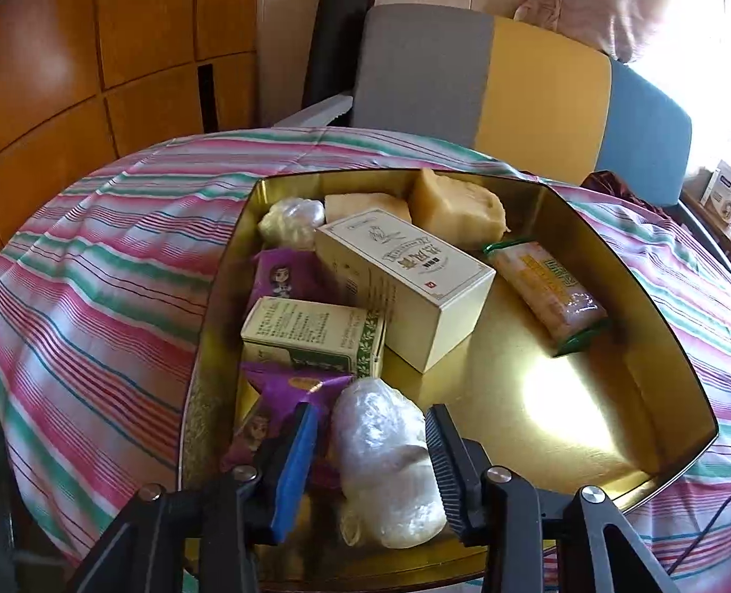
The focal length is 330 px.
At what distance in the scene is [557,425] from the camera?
158mm

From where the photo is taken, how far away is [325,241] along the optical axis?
0.20m

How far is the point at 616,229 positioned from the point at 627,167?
649mm

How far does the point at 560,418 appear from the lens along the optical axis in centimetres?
16.2

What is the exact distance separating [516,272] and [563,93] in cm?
85.8

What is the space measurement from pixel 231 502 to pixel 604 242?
28.7cm

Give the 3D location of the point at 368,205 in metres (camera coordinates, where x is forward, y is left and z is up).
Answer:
(0.251, -0.002, 0.072)

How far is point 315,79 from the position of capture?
904mm

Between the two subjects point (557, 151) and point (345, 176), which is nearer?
point (345, 176)

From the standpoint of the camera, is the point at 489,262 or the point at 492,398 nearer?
the point at 492,398

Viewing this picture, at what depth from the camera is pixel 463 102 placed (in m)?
0.79

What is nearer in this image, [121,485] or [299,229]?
[121,485]

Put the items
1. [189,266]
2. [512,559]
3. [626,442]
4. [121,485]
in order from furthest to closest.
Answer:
[189,266]
[626,442]
[121,485]
[512,559]

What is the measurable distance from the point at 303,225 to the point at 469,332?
0.452 feet

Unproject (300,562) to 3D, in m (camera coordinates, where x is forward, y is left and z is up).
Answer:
(0.106, 0.029, -0.116)

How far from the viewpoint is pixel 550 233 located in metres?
0.28

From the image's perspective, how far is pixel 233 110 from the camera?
1.01 meters

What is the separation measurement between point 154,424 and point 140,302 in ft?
0.37

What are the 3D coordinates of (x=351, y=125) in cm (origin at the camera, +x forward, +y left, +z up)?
(91.8, 4.4, 53.3)

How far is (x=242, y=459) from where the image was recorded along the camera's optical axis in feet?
0.39

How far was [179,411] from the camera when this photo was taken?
0.513 feet

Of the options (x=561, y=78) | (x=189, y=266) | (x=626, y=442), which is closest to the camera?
(x=626, y=442)

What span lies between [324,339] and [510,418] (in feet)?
0.37
